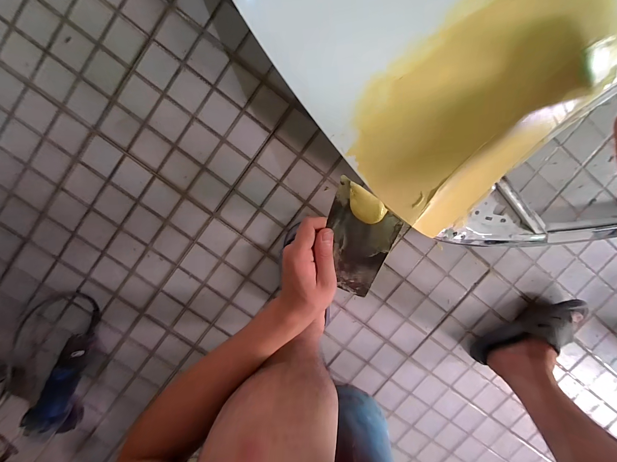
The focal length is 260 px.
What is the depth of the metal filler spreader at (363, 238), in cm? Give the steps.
Edge pixels: (384, 206), (339, 288)
True span ≈ 10.3 cm
Span in pixels = √((384 - 339)² + (288 - 206)²) = 94 px
Distance from the camera = focal length · true span / span in pixels = 260 · 10.3 / 94 = 28.5 cm
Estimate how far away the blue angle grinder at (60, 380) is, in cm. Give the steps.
Edge pixels: (100, 311), (28, 435)
True span ≈ 32.1 cm
Span in pixels = √((100 - 28)² + (435 - 311)²) = 143 px
Distance from the camera = focal length · true span / span in pixels = 260 · 32.1 / 143 = 58.4 cm
